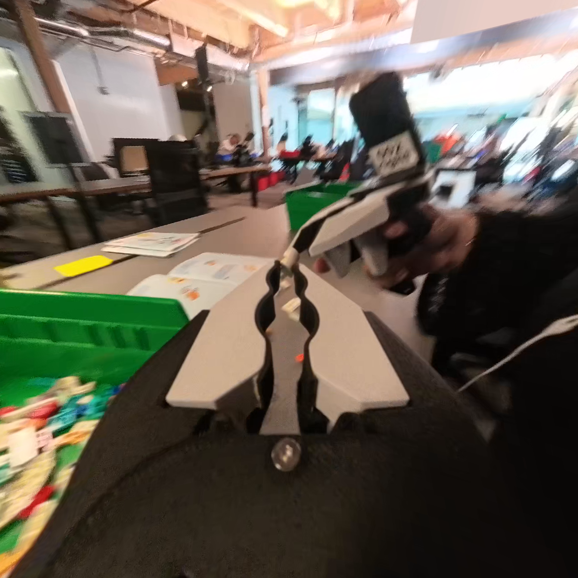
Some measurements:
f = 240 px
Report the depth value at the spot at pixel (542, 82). around 4142 mm
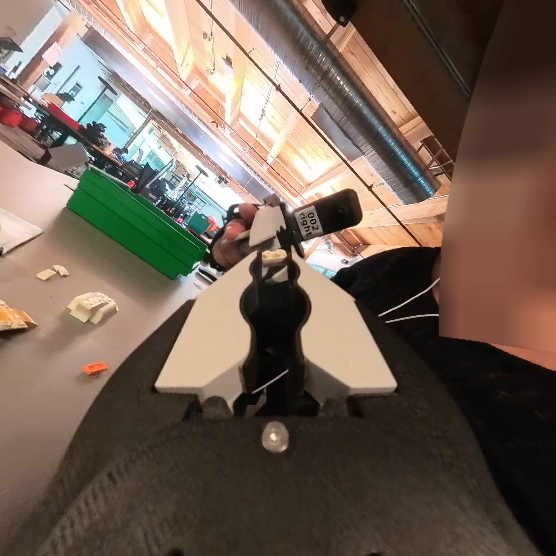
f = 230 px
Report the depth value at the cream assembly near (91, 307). around 228 mm
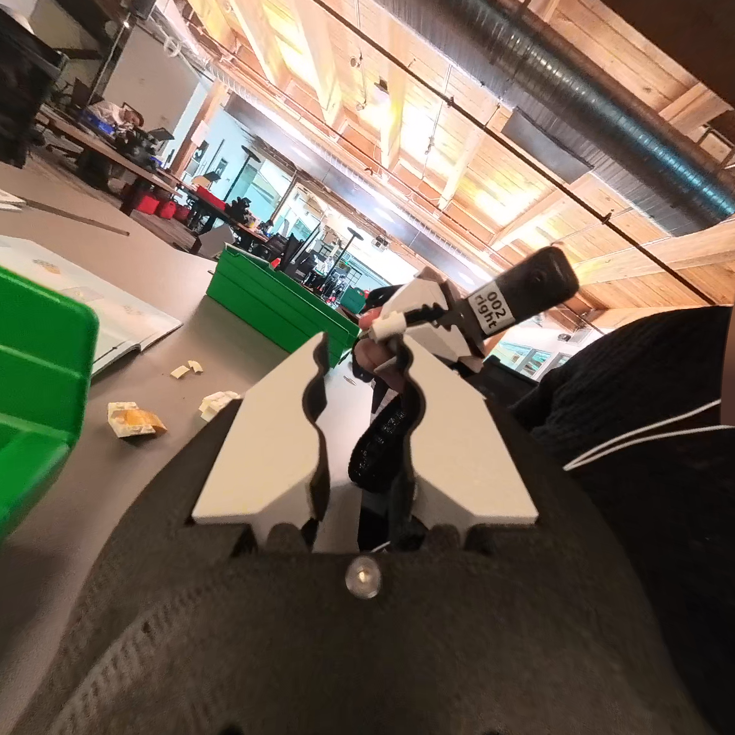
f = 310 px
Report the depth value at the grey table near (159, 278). around 505 mm
